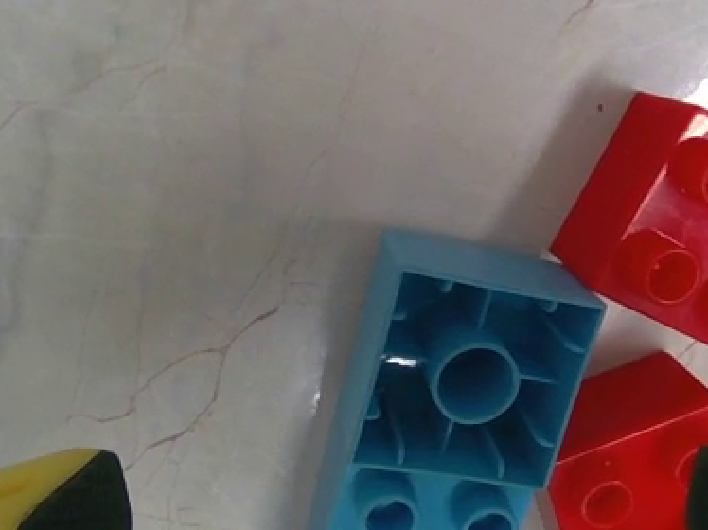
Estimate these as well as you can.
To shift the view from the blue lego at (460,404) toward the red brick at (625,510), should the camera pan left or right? right
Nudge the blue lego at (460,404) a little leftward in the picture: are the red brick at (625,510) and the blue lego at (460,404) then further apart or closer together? further apart
